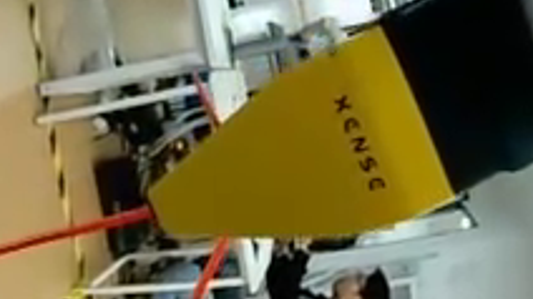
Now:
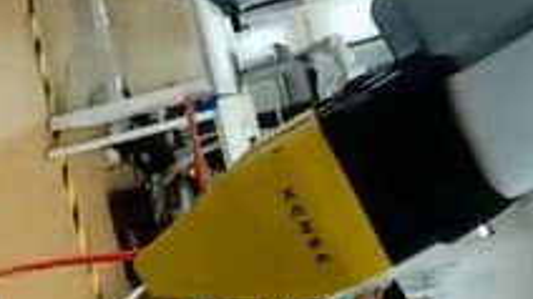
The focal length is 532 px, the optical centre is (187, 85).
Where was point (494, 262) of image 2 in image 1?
[475, 255]
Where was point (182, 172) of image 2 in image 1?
[169, 144]
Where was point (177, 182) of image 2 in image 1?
[163, 154]
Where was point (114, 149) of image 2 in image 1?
[103, 118]
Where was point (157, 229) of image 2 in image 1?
[141, 201]
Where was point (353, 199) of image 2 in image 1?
[416, 114]
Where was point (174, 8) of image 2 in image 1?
out of view
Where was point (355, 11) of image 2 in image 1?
out of view
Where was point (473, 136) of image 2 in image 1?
out of view
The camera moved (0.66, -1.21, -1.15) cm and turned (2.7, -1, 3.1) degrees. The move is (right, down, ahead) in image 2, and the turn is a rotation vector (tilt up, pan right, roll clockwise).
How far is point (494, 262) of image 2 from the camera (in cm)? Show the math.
Match in image 1: (475, 255)
Lens distortion: too large to triangulate
Estimated depth ≈ 390.6 cm
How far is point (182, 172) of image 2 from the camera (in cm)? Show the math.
Match in image 1: (169, 144)
Lens distortion: small
With the camera's turn undone = (169, 144) rotated by (-2.7, 1, -3.1) degrees = (182, 170)
Parallax in y = 170 - 172 = -2 px, too small to triangulate
Estimated depth ≈ 297.7 cm
